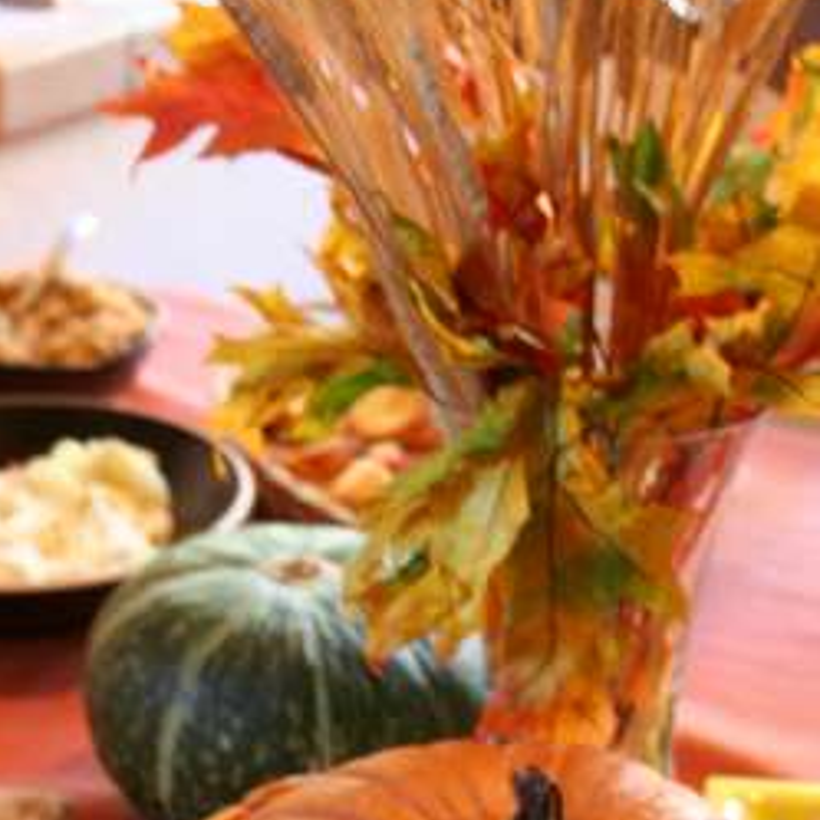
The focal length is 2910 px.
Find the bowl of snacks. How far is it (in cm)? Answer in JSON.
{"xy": [14, 505], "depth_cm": 143.4}
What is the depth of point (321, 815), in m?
0.955
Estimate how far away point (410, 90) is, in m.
0.958
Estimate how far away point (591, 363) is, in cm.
103.0
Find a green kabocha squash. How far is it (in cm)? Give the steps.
Location: (251, 673)
Edges: (87, 683), (479, 656)
Span in the image = sqrt((479 - 87)**2 + (683 - 656)**2) = 393 px
Physical span ~ 16.1 cm
Distance = focal length * physical span / span in the image = 2910 * 16.1 / 393 = 119.2 cm
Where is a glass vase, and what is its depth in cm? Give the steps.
Location: (647, 630)
Edges: (637, 755), (696, 433)
Span in the image = sqrt((696 - 637)**2 + (755 - 433)**2) = 327 px
Physical span ~ 12.4 cm
Distance = focal length * physical span / span in the image = 2910 * 12.4 / 327 = 110.3 cm
